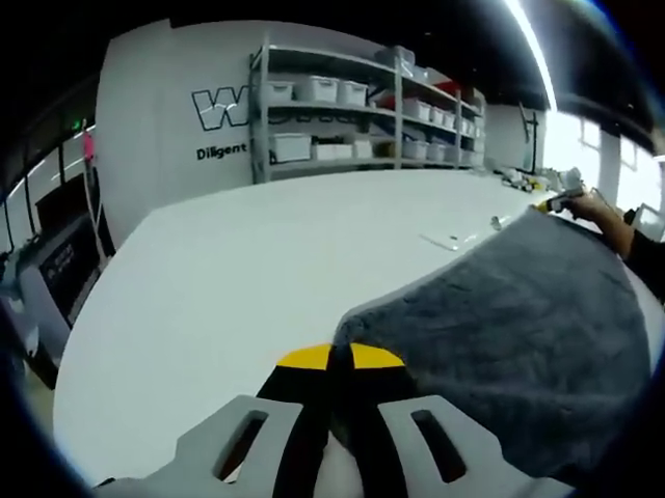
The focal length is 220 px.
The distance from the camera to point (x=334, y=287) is 0.183 m.
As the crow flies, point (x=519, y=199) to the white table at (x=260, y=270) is 0.826 m.
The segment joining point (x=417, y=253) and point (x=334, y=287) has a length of 0.109 m.
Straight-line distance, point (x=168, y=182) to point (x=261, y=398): 2.355 m.
